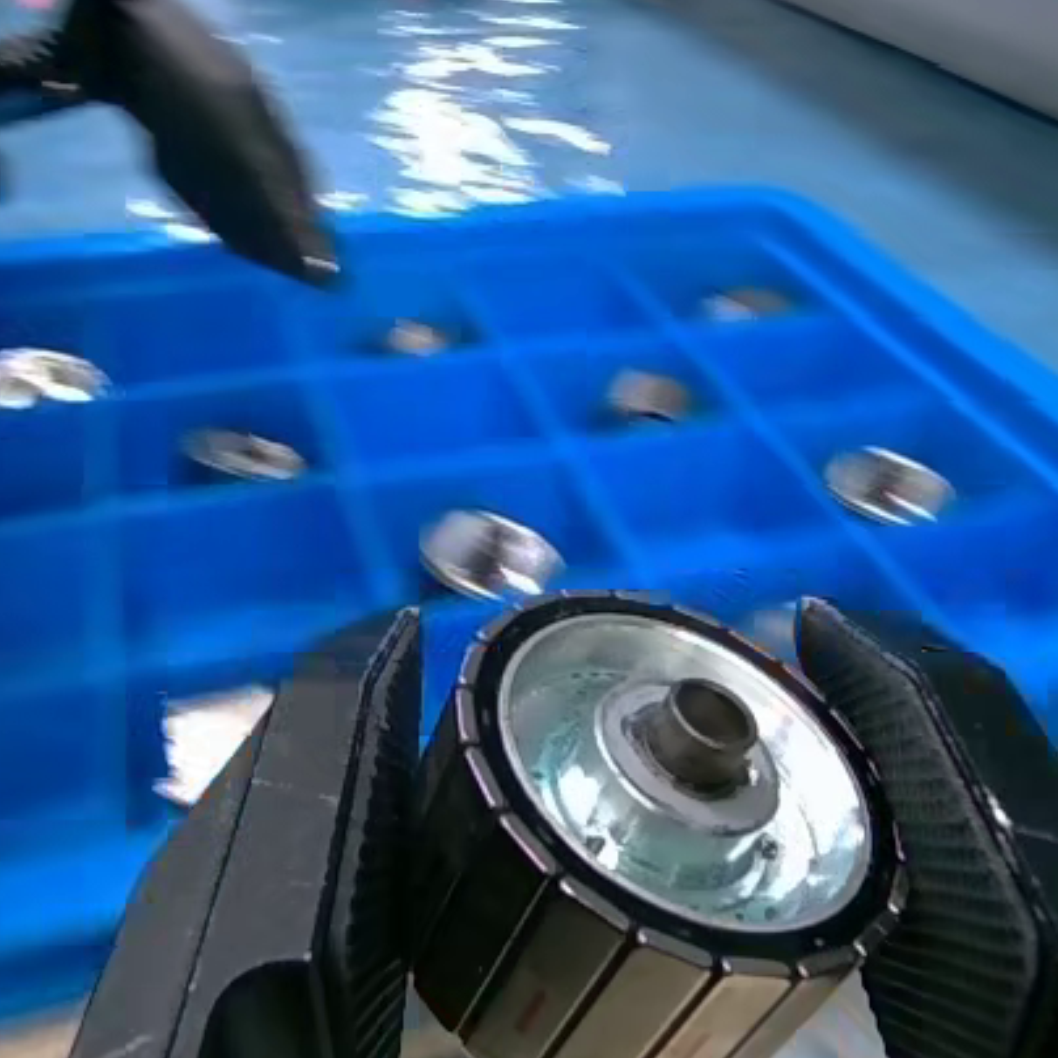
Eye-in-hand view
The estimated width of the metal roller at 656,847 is 4 centimetres.
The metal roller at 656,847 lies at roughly 7 centimetres from the camera.
